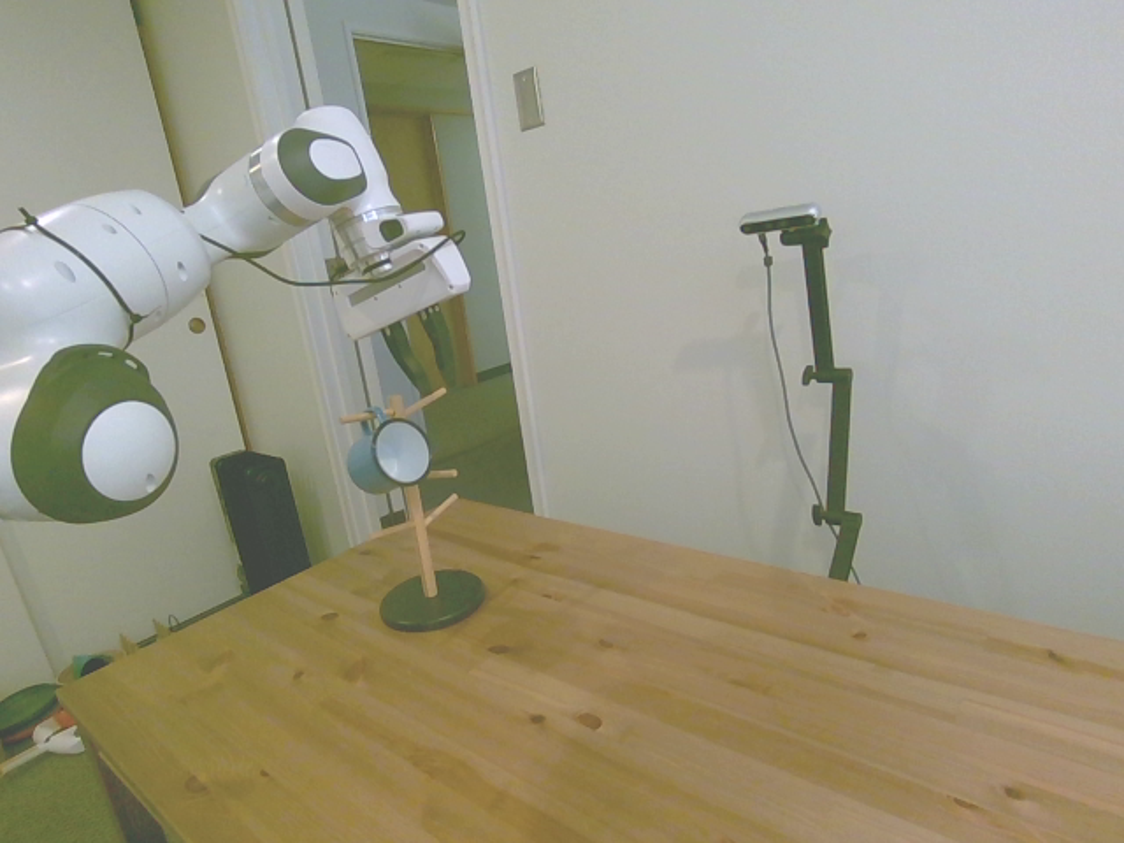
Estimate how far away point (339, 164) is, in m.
0.742
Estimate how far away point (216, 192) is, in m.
0.752
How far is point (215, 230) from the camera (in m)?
0.740
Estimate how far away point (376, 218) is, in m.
0.800
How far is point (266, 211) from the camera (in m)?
0.738
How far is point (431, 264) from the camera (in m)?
0.795
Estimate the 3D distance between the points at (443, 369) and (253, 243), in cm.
25.3
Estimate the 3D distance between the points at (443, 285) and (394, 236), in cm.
7.8
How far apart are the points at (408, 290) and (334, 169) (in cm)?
15.5
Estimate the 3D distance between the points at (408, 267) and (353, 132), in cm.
16.3
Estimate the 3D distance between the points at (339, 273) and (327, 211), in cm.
14.5
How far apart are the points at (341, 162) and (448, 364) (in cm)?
25.5
